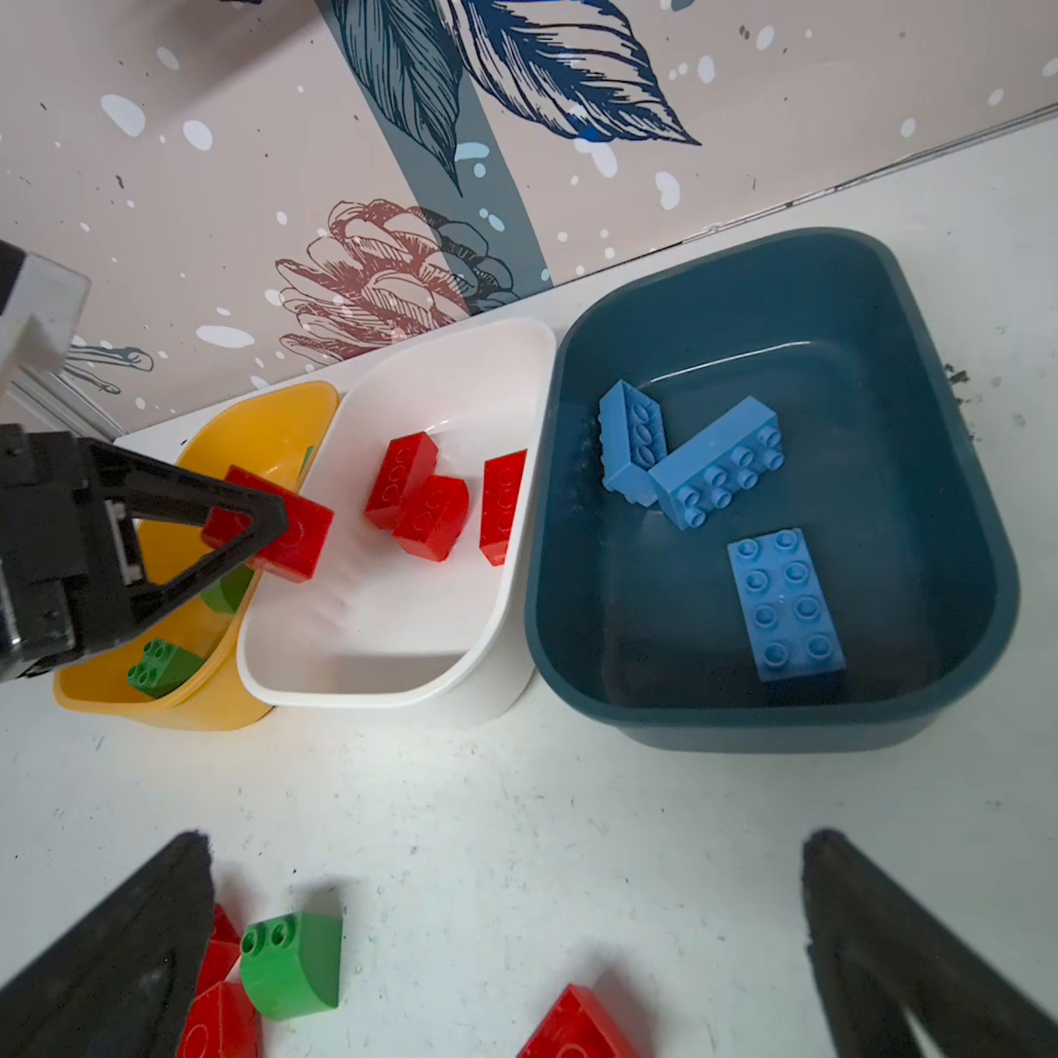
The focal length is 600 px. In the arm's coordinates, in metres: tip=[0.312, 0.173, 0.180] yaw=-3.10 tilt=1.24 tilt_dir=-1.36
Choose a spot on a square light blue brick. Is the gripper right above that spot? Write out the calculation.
Square light blue brick: at (784, 604)
Where the gripper would land: (713, 981)
Offset right in the picture ≈ 0.062 m
Offset up in the picture ≈ 0.114 m
Picture right, in the arm's axes = (cos(yaw), sin(yaw)) = (cos(-3.10), sin(-3.10)) = (-0.999, -0.042)
Picture up, in the arm's axes = (-sin(yaw), cos(yaw)) = (0.042, -0.999)
Move = offset right × picture right + offset up × picture up = 0.062 × (-0.999, -0.042) + 0.114 × (0.042, -0.999) = (-0.057, -0.116) m
Target = tip + move = (0.312, 0.173) + (-0.057, -0.116) = (0.255, 0.057) m
Length of the move = √((-0.057)² + (-0.116)²) = 0.129 m
Lined up (within 0.02 m)? 0.129 ≥ 0.02, so no
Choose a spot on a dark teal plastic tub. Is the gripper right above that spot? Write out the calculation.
Dark teal plastic tub: at (789, 321)
Where the gripper would land: (713, 981)
Offset right in the picture ≈ 0.113 m
Offset up in the picture ≈ 0.274 m
Picture right, in the arm's axes = (cos(yaw), sin(yaw)) = (cos(-3.10), sin(-3.10)) = (-0.999, -0.042)
Picture up, in the arm's axes = (-sin(yaw), cos(yaw)) = (0.042, -0.999)
Move = offset right × picture right + offset up × picture up = 0.113 × (-0.999, -0.042) + 0.274 × (0.042, -0.999) = (-0.101, -0.278) m
Target = tip + move = (0.312, 0.173) + (-0.101, -0.278) = (0.211, -0.105) m
Length of the move = √((-0.101)² + (-0.278)²) = 0.296 m
Lined up (within 0.02 m)? 0.296 ≥ 0.02, so no
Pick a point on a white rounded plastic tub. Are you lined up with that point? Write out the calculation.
White rounded plastic tub: at (401, 637)
Where the gripper would land: (713, 981)
Offset right in the picture ≈ -0.143 m
Offset up in the picture ≈ 0.163 m
Picture right, in the arm's axes = (cos(yaw), sin(yaw)) = (cos(-3.10), sin(-3.10)) = (-0.999, -0.042)
Picture up, in the arm's axes = (-sin(yaw), cos(yaw)) = (0.042, -0.999)
Move = offset right × picture right + offset up × picture up = -0.143 × (-0.999, -0.042) + 0.163 × (0.042, -0.999) = (0.150, -0.157) m
Target = tip + move = (0.312, 0.173) + (0.150, -0.157) = (0.462, 0.016) m
Length of the move = √(0.150² + (-0.157)²) = 0.217 m
Lined up (within 0.02 m)? 0.217 ≥ 0.02, so no
